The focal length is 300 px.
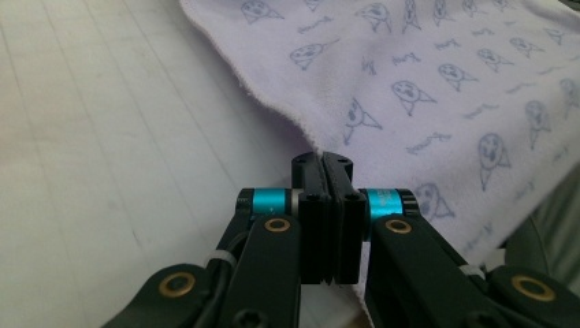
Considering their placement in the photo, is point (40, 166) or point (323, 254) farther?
point (40, 166)

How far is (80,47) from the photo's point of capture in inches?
5.83

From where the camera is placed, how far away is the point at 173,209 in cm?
11.2

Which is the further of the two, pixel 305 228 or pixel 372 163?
pixel 372 163

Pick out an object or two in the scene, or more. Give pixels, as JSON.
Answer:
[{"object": "cloth", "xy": [426, 82]}]

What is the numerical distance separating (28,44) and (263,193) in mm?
147

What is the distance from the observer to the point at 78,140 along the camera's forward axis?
0.12 meters

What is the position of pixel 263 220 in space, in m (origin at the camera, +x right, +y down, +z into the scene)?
(-0.007, 0.014, 0.072)

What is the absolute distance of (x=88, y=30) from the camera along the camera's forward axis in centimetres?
15.6

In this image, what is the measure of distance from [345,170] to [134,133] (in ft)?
0.30

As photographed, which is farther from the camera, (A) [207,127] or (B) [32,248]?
(A) [207,127]

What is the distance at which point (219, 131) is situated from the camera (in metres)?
0.14

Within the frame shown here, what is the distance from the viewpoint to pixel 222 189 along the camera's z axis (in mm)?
121

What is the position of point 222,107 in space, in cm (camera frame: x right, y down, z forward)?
(-3.3, -2.8, 14.6)

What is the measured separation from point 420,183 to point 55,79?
0.548ft

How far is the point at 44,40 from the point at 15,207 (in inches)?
3.62

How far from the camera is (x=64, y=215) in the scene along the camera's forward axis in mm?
103

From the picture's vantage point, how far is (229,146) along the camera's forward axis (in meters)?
0.13
